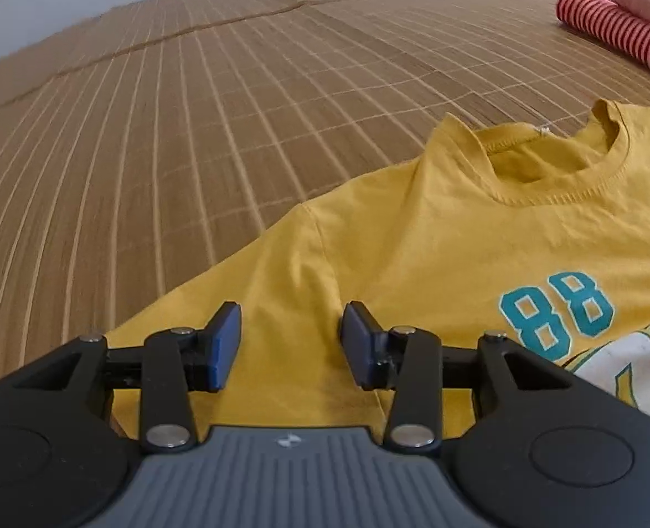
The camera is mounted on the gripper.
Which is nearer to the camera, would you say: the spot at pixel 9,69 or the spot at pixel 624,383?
Pretty sure it's the spot at pixel 624,383.
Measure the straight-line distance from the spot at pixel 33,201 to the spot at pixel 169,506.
Close to 305 mm.
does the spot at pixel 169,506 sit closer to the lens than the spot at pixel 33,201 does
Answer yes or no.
yes
